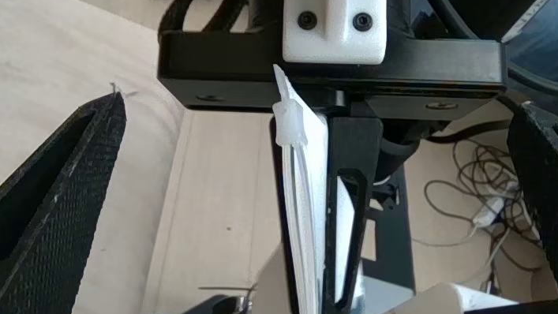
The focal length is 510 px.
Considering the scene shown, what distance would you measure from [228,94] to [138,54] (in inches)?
8.87

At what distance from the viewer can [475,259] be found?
62.37 inches

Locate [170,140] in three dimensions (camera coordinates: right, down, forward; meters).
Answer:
(-0.072, -0.011, 0.343)

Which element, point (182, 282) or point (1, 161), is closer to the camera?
point (1, 161)

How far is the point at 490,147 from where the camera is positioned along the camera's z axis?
1883mm

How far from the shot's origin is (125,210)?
11.74 inches

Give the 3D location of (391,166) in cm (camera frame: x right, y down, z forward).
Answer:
(12.4, 1.1, 56.8)

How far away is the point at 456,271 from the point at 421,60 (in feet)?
4.92

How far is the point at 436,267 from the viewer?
1.50m

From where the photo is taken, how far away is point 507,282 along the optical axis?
5.250ft

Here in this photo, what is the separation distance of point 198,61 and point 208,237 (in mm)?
1076

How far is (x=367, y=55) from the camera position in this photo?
5.55 inches

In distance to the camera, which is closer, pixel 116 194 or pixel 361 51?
pixel 361 51

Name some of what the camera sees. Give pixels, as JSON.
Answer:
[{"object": "bag", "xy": [301, 211]}]

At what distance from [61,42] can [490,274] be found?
1534mm

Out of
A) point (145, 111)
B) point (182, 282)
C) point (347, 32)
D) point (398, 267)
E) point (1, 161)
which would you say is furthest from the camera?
point (182, 282)

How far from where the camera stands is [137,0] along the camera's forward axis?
1.48 meters

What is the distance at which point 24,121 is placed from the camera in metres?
0.30
